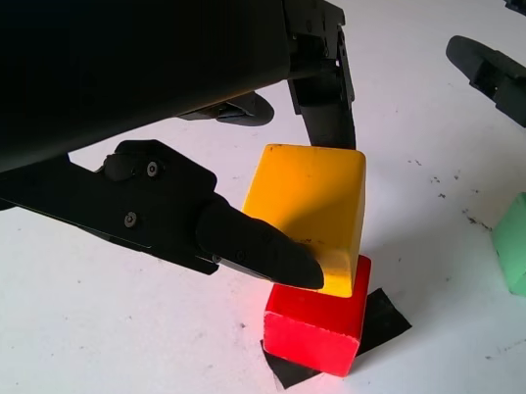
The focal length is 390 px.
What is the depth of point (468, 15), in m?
0.508
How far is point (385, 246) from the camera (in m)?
0.259
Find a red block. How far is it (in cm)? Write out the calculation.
Position in the image: (312, 329)
Edges: (268, 304), (363, 317)
Size in pixels = sqrt((363 - 268)^2 + (317 - 304)^2) = 96 px
True size ≈ 4.5 cm
Depth = focal length * true size / size in pixels = 390 * 4.5 / 96 = 18.3 cm
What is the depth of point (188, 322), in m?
0.222
